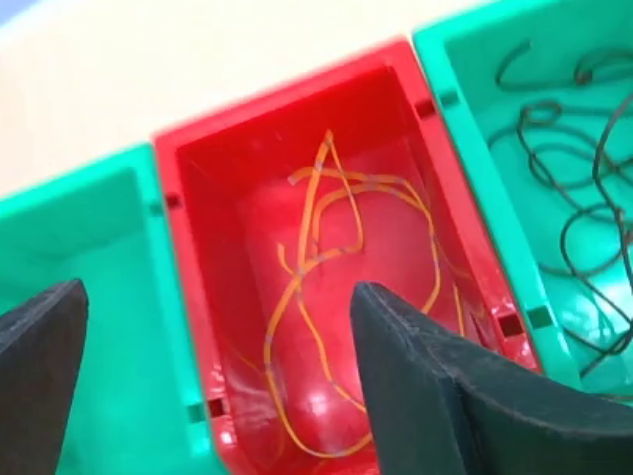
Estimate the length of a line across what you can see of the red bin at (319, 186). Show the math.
Physical size ≈ 12.0 cm
Opposite edges: (196, 350), (487, 236)
Apparent size = √((487 - 196)² + (350 - 236)²) = 313 px
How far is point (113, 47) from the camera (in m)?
0.421
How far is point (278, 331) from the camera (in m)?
0.319
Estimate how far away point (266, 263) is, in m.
0.332
